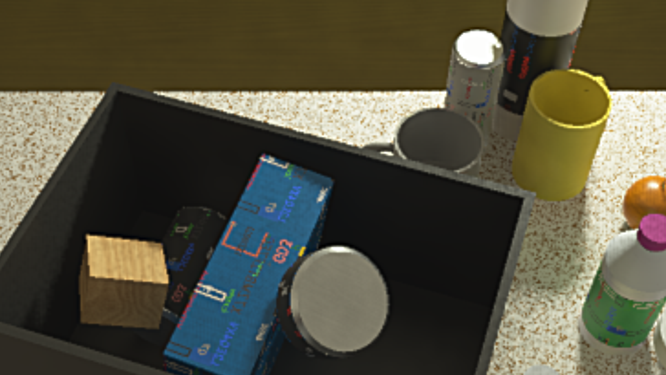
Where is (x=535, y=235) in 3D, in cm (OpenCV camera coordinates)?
(20.5, 4.8, 100.8)

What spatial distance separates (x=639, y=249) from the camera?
2.725ft

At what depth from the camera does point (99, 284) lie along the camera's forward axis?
79.1 centimetres

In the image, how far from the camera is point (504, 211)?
2.751 ft

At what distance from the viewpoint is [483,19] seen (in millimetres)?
1423

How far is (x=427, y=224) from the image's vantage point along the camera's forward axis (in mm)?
884

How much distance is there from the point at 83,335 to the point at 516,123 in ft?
1.628

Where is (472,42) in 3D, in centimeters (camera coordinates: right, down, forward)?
(13.8, -14.1, 99.0)

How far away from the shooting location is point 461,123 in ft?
3.307

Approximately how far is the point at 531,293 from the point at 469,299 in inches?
2.54

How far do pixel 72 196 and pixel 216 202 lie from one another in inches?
6.12

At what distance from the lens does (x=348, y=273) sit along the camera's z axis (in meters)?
0.762

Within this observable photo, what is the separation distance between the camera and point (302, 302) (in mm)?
739
